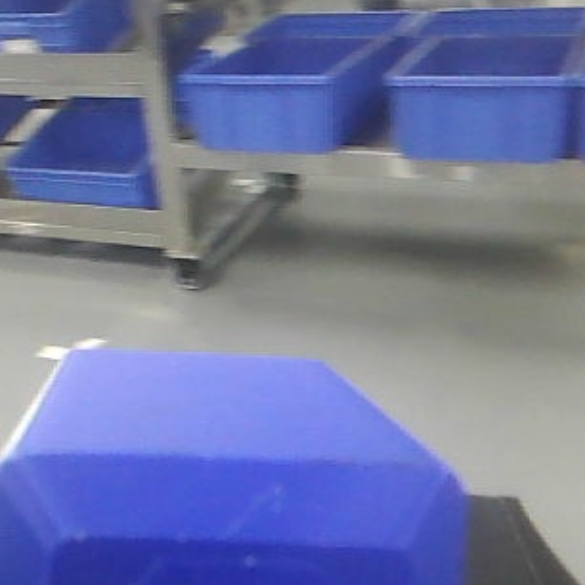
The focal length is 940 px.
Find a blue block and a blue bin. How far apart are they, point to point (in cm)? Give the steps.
Blue block: pixel (224, 543), depth ≈ 7.8 cm
Blue bin: pixel (475, 98), depth ≈ 185.3 cm
Offset across the image ≈ 74.8 cm
Depth offset = 185.3 - 7.8 = 177.5 cm
Distance = √(offset across the image² + depth offset²) = √(74.8² + 177.5²) = 192.6 cm
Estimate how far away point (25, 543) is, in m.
0.08
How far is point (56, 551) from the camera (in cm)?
7.7
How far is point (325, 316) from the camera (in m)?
2.21
